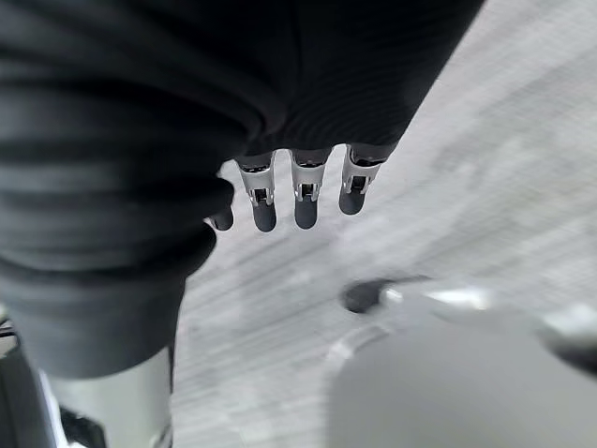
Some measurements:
(1) Which is the more faraway one, pixel (417, 95) or pixel (124, 54)?
Solution: pixel (417, 95)
(2) Which has the larger depth value, pixel (115, 370) or pixel (288, 367)?
Solution: pixel (288, 367)
(3) Ranking pixel (418, 74) and pixel (100, 198) by distance from the camera, which comes out farther?
Solution: pixel (418, 74)
(4) What's the distance to pixel (81, 404) from the camera position?
Solution: 62 millimeters
(5) what is distance between pixel (288, 367) and pixel (418, 74)
Solution: 637 millimeters
(6) I need the actual distance from pixel (115, 370) to pixel (124, 54), not the on-screen one.
Solution: 61 millimeters
